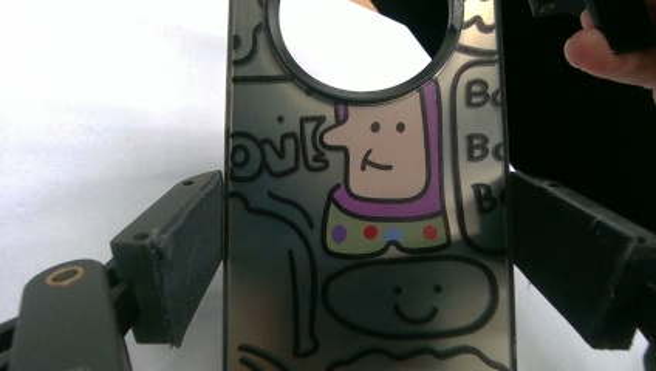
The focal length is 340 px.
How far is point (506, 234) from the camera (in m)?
0.09
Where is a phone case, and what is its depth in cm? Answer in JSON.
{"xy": [367, 269], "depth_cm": 8.8}
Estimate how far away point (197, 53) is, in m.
0.19
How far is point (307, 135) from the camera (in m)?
0.09
